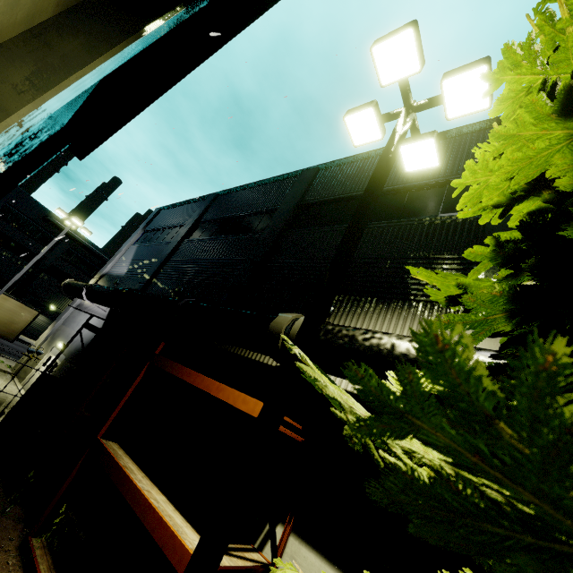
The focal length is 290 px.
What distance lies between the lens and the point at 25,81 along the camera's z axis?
2.89 m

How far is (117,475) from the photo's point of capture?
5.68m

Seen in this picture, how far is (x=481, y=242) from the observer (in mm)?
6742

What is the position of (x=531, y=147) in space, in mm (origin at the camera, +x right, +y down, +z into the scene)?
(851, -484, 996)

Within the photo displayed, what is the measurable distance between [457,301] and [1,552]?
9.15m

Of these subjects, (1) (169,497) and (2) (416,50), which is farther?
(1) (169,497)

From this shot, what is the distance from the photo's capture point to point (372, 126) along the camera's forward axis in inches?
224

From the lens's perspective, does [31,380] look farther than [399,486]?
Yes

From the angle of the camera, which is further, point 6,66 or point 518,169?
point 6,66

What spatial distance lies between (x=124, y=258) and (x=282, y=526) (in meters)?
20.8

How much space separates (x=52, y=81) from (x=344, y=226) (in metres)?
8.32

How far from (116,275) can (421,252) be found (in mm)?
19400

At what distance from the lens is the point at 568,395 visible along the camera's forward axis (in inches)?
10.6

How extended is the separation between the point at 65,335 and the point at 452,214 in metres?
21.2

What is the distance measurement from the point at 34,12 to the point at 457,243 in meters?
8.24

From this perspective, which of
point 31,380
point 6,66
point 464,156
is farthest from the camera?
point 31,380

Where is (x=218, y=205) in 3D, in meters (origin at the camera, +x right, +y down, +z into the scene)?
(-4.20, -5.03, 17.78)

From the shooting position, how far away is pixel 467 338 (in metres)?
0.32

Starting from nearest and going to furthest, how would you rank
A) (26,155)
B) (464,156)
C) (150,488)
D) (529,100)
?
(529,100) → (150,488) → (464,156) → (26,155)

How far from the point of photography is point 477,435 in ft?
1.09

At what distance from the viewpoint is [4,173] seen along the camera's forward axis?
389 inches

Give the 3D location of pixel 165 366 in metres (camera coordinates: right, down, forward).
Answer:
(-3.01, 1.99, 7.10)

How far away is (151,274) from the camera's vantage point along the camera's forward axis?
15.9m
